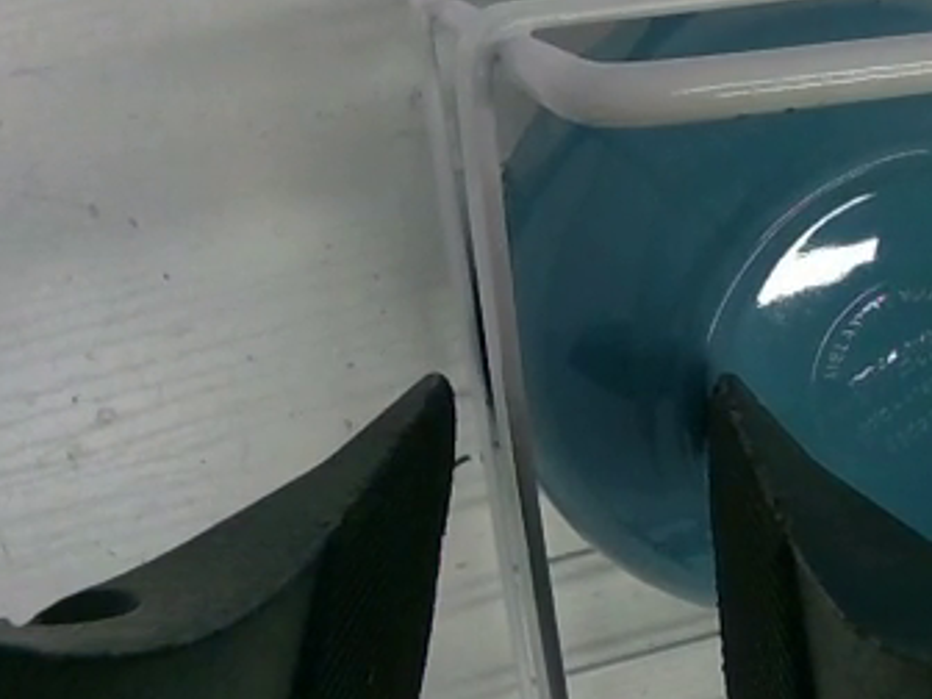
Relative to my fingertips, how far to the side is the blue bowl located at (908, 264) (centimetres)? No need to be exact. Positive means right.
+5
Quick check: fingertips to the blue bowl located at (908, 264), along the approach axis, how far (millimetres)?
21
